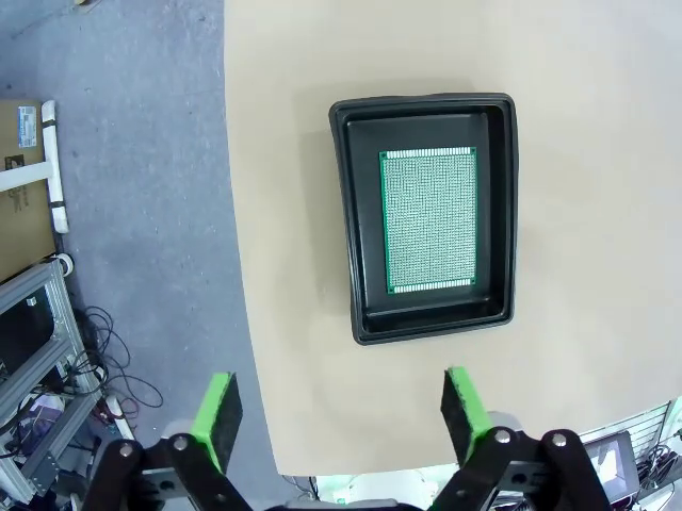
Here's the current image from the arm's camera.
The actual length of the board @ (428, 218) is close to 119 millimeters.
